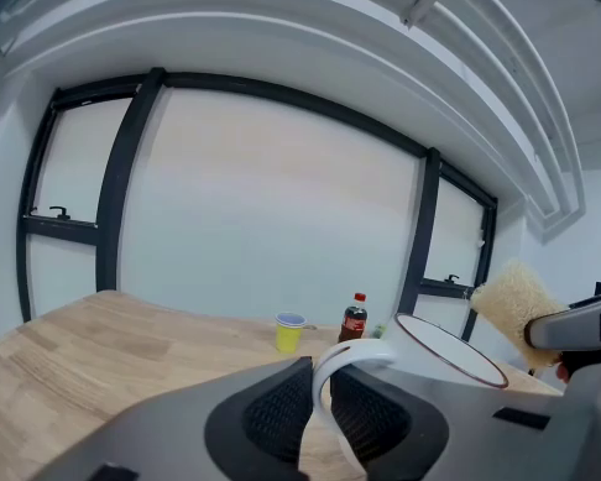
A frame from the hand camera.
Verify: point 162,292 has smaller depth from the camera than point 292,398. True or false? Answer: False.
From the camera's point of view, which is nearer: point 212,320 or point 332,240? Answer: point 212,320
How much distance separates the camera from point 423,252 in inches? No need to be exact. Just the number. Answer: 40
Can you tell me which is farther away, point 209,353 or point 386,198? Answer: point 386,198
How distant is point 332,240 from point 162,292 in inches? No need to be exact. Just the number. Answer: 35
